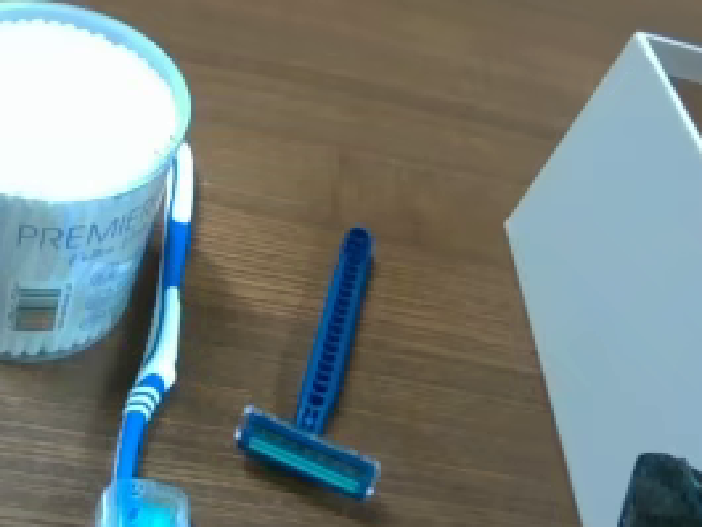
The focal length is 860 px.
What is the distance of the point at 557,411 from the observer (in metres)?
0.325

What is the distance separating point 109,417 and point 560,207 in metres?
0.189

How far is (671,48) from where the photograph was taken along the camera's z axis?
1.080ft

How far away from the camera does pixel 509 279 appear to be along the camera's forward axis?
368 millimetres

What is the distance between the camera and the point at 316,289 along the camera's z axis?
12.82 inches

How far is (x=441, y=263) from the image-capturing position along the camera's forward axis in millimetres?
359

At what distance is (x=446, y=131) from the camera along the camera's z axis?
0.428 m

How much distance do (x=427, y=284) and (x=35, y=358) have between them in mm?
157

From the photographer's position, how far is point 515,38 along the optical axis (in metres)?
0.519

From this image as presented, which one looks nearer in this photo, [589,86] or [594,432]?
[594,432]

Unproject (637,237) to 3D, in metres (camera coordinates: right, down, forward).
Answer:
(0.092, -0.009, 0.299)

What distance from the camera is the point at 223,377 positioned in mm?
283

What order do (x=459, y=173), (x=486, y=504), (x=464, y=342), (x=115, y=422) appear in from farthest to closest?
(x=459, y=173) → (x=464, y=342) → (x=486, y=504) → (x=115, y=422)

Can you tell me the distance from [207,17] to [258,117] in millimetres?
79

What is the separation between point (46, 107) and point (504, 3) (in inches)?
15.21

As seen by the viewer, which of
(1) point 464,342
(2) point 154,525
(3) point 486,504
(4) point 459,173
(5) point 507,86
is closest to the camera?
(2) point 154,525

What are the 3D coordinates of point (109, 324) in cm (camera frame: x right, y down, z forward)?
(-7.8, 2.0, 27.1)

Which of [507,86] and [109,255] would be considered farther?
[507,86]

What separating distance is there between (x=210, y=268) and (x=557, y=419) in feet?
0.441

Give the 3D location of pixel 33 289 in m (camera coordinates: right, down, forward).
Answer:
(-0.090, 0.008, 0.235)

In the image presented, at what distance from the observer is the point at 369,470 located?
264 mm

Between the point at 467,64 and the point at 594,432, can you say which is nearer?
the point at 594,432

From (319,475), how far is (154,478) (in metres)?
0.048
